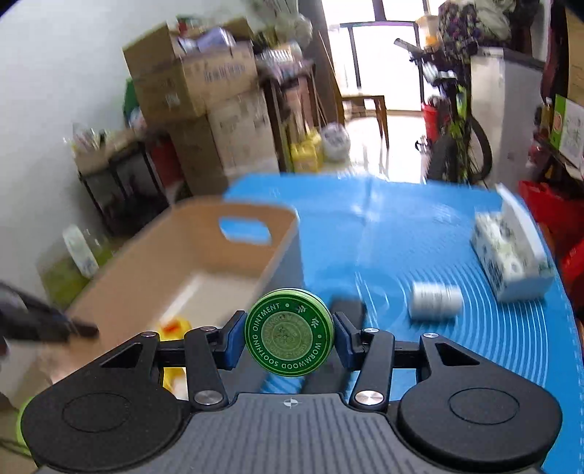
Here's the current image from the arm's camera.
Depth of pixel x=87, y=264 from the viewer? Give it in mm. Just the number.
807
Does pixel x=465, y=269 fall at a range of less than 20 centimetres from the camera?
No
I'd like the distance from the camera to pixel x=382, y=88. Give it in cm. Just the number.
257.2
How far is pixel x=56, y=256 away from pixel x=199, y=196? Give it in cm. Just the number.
72.2
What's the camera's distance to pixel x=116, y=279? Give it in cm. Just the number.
29.7
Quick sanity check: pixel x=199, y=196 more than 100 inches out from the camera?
No
